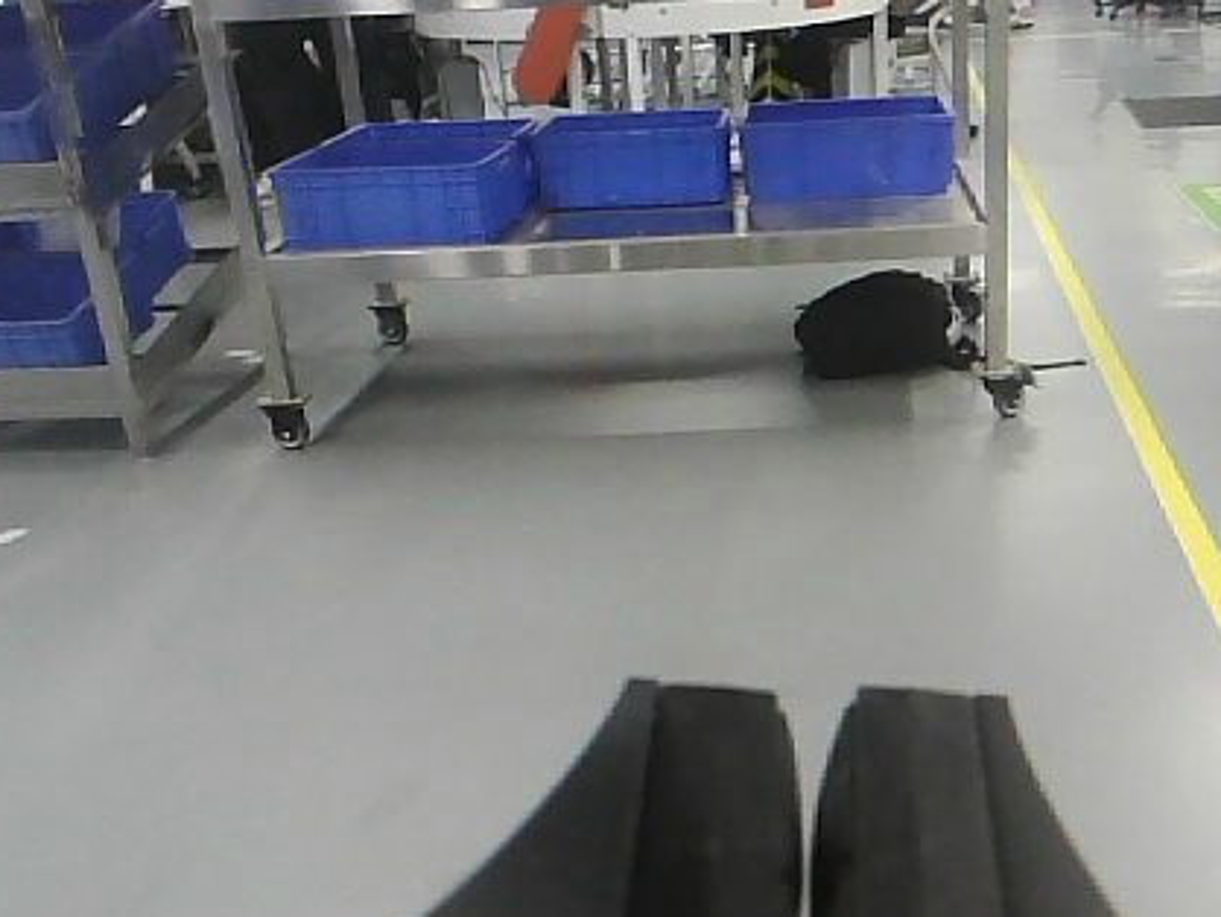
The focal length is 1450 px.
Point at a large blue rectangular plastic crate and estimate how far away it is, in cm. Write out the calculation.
Pixel: (410, 182)
Opposite edges: (279, 190), (536, 179)
Size in pixels = sqrt((536 - 279)^2 + (190 - 179)^2) = 257 px
Physical size ≈ 50.8 cm
Depth = focal length * physical size / size in pixels = 1450 * 50.8 / 257 = 286.6 cm
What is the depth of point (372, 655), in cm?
202.3
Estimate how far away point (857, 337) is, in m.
3.002
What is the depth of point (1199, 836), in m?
1.578
